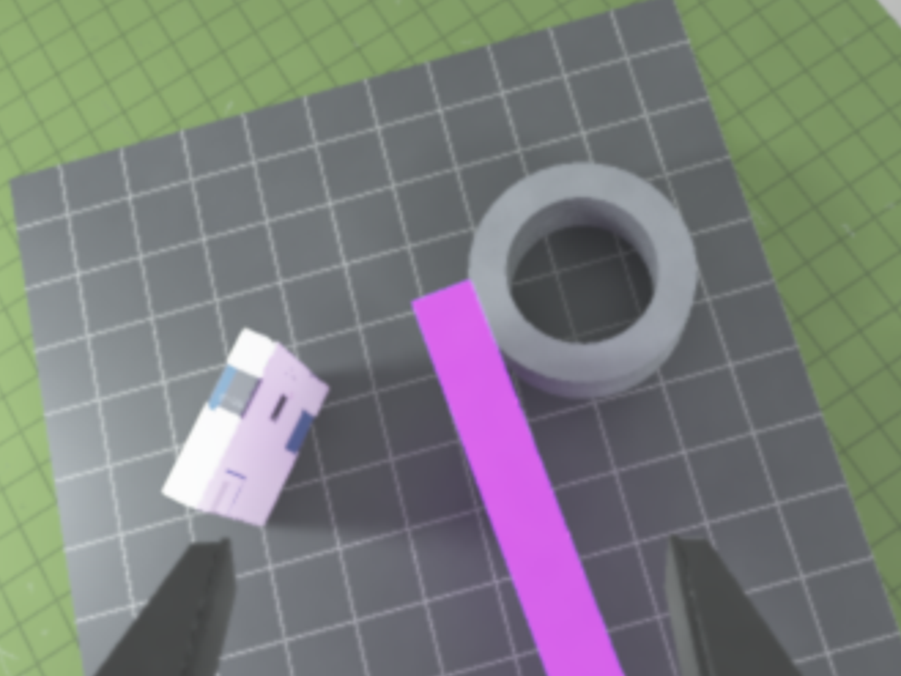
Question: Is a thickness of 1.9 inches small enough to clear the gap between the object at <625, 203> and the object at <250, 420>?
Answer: yep

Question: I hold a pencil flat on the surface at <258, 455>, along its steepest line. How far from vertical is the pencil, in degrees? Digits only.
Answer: 0

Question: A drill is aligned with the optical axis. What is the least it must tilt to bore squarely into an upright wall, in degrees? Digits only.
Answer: 76

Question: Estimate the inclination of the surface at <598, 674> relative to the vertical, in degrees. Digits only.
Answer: 90

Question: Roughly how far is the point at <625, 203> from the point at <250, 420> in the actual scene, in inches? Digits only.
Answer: 8.4

